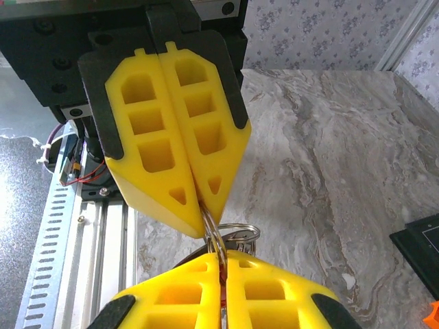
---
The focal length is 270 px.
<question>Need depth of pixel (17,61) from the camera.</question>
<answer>3.8in</answer>
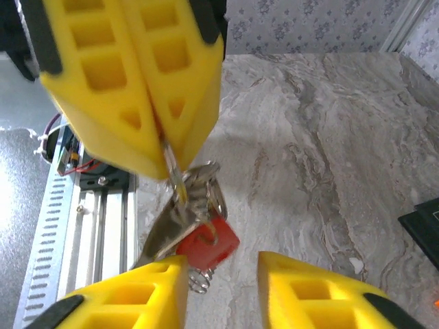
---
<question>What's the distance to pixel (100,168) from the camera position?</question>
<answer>16.2in</answer>
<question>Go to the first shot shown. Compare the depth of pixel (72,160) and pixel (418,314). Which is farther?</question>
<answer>pixel (72,160)</answer>
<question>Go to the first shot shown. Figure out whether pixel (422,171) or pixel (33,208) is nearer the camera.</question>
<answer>pixel (33,208)</answer>
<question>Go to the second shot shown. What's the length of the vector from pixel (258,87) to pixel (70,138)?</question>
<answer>15.1in</answer>
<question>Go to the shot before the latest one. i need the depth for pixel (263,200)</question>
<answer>17.5in</answer>
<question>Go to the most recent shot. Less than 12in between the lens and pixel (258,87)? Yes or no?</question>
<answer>no</answer>
